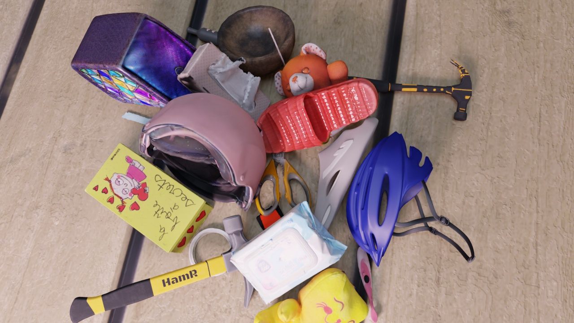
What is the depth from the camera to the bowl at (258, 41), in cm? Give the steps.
Edges: (216, 41), (294, 41)
Actual size across the line of sight ≈ 16.5 cm
Size in pixels = 294 - 216 = 78 px
Focal length ≈ 410 px
Distance from the camera = focal length * actual size / size in pixels = 410 * 16.5 / 78 = 86.7 cm
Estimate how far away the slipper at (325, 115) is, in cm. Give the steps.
Edges: (262, 134), (378, 100)
Actual size across the line of sight ≈ 22.2 cm
Size in pixels = sqrt((378 - 262)^2 + (134 - 100)^2) = 121 px
Distance from the camera = focal length * actual size / size in pixels = 410 * 22.2 / 121 = 75.2 cm
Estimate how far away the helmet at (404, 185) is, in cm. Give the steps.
Edges: (401, 134), (460, 252)
Actual size across the line of sight ≈ 22.9 cm
Size in pixels = sqrt((460 - 401)^2 + (252 - 134)^2) = 132 px
Distance from the camera = focal length * actual size / size in pixels = 410 * 22.9 / 132 = 71.1 cm
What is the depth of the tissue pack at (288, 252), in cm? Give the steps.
Edges: (250, 283), (324, 227)
Actual size across the line of sight ≈ 16.0 cm
Size in pixels = sqrt((324 - 250)^2 + (283 - 227)^2) = 93 px
Distance from the camera = focal length * actual size / size in pixels = 410 * 16.0 / 93 = 70.5 cm
